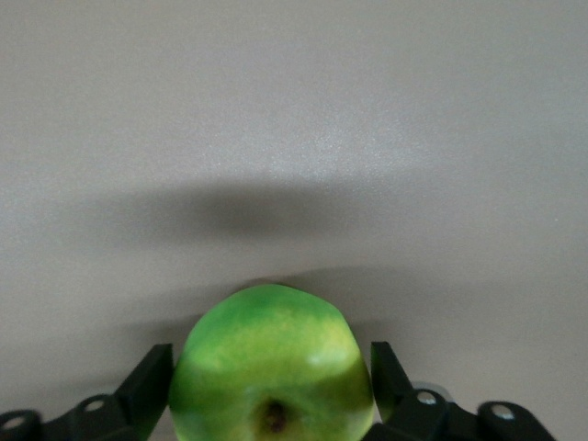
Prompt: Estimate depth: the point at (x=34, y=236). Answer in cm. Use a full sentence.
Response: The camera is separated from the point at (x=34, y=236) by 17.9 cm.

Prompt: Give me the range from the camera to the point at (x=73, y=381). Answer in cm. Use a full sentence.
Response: The depth of the point at (x=73, y=381) is 18.6 cm.

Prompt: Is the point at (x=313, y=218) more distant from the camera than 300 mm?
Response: No

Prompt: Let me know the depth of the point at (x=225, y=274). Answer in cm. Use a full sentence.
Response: The camera is separated from the point at (x=225, y=274) by 18.4 cm.

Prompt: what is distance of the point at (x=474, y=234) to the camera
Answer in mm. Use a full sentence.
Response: Seen from the camera, the point at (x=474, y=234) lies at a depth of 187 mm.

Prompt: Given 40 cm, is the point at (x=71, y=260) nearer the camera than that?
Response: Yes

